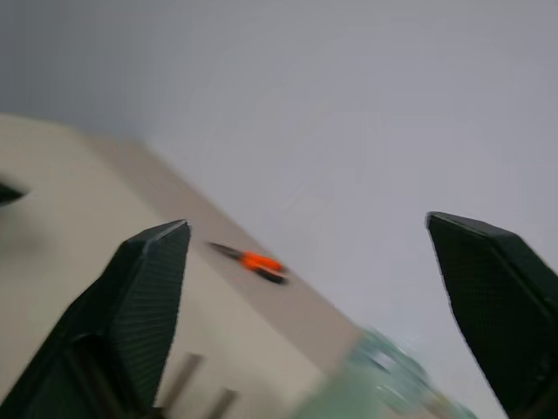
1. How far does the spot at (493, 328) lie from the point of view of this shot, in centimetres? Digits only.
7.1
2. Along the viewing direction, how far away is the spot at (366, 351), in centimetres? Digits only.
55.6
3. How much larger is the depth of the spot at (253, 231) than that of the spot at (474, 252), in centimetres? Digits only.
66.4
4. Give the depth of the spot at (464, 330) relative to the camera. I need it in centimetres. Digits only.
8.3
5. I want to know how far the spot at (373, 339) is from the spot at (464, 330). I need it in centimetres. Digits only.
57.0
6. camera to the spot at (373, 339) longer than camera to the spot at (86, 335)?
Yes.
7. I'm wondering how far the spot at (366, 351) is from the spot at (474, 252). I need it in centimetres. Digits only.
53.9
